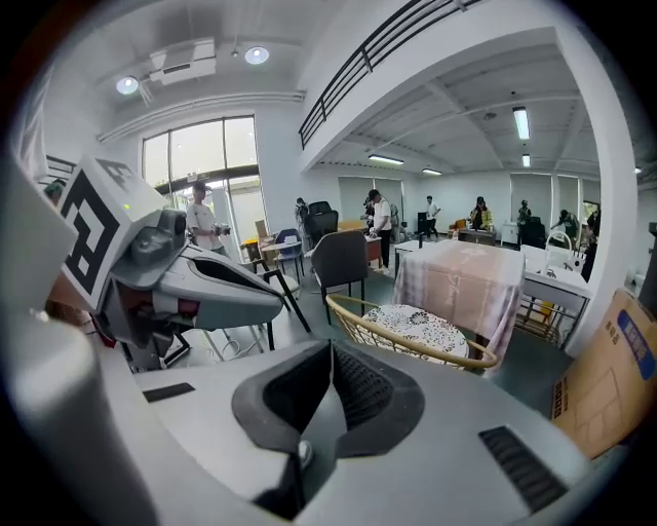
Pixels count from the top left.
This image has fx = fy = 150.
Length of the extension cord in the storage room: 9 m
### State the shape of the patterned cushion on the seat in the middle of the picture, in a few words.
Round, like a disc

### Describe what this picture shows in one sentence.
A fisheye view from a gripper shows a bright, white-walled room with chairs, tables and several people working in the background.

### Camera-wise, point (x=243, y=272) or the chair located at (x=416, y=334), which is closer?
That's point (x=243, y=272).

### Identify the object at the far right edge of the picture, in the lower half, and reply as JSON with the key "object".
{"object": "cardboard box"}

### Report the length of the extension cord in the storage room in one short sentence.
The extension cord is 9 m long.

